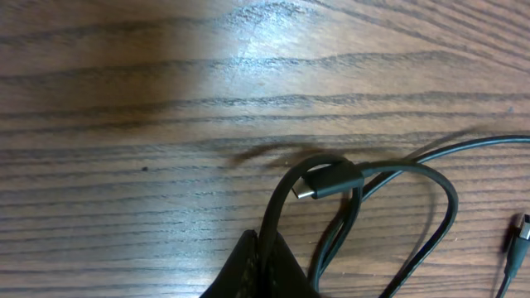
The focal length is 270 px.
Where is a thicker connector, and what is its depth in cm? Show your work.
Location: (334, 179)
Opposite edges: (292, 190), (361, 172)
Apparent size = sqrt((361 - 292)^2 + (190 - 172)^2) = 71 px
Physical size ≈ 3.0 cm
Depth = focal length * physical size / apparent size = 270 * 3.0 / 71 = 11.4 cm
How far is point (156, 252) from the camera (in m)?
0.123
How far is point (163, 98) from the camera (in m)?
0.102
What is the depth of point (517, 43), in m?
0.137
